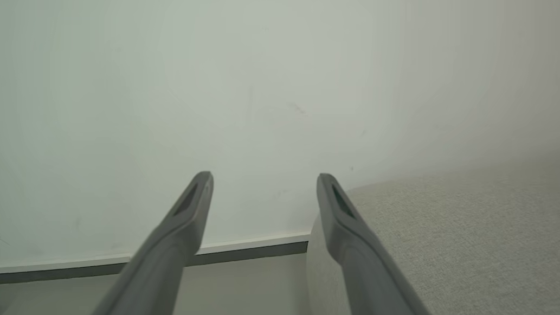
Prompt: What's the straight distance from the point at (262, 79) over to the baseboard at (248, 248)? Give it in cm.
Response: ~46cm

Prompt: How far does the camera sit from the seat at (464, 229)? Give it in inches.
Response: ~12in

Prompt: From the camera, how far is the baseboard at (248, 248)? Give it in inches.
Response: ~29in

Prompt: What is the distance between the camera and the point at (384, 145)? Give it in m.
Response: ~0.67m

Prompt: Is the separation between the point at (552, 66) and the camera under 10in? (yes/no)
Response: no

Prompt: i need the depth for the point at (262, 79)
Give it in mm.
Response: ~595mm

